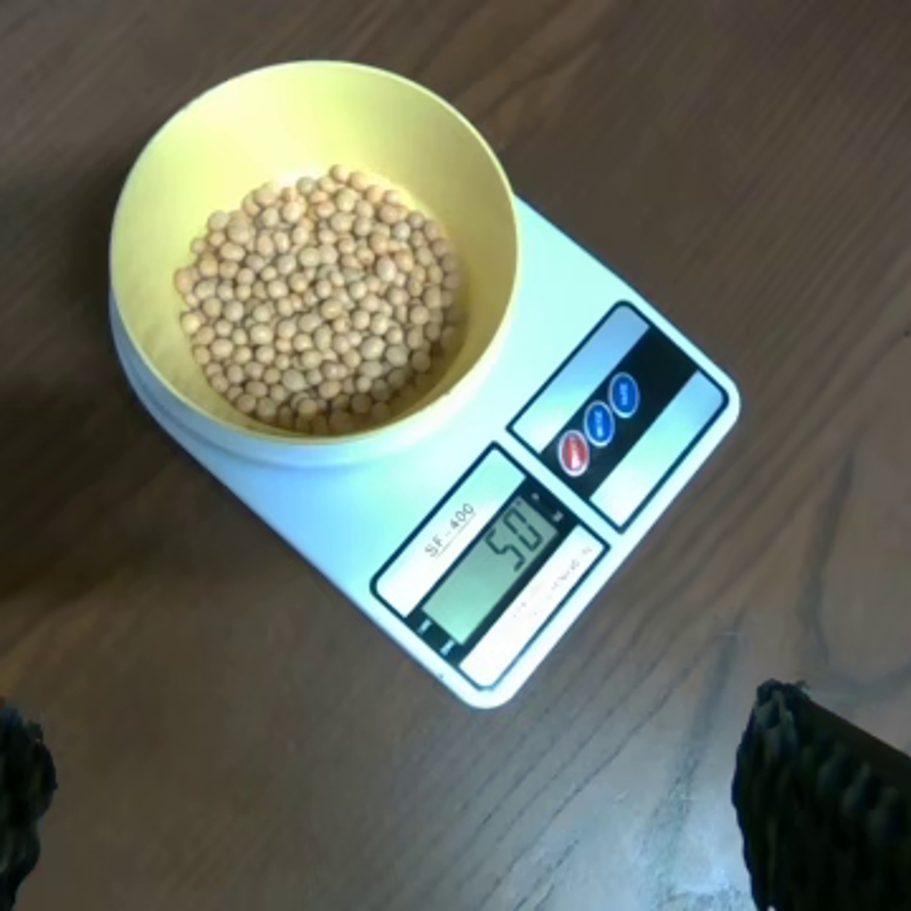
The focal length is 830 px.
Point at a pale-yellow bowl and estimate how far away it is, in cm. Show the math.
Pixel: (297, 117)
Opposite edges: (114, 219), (514, 285)
Size in the image = sqrt((514 - 114)^2 + (285 - 219)^2) = 405 px
Physical size ≈ 12.0 cm
Depth = focal length * physical size / size in the image = 830 * 12.0 / 405 = 24.6 cm
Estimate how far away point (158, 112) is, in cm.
34.1
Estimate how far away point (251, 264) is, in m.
0.274
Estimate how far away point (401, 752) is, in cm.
28.6
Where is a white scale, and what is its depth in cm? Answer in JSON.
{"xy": [471, 532], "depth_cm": 28.5}
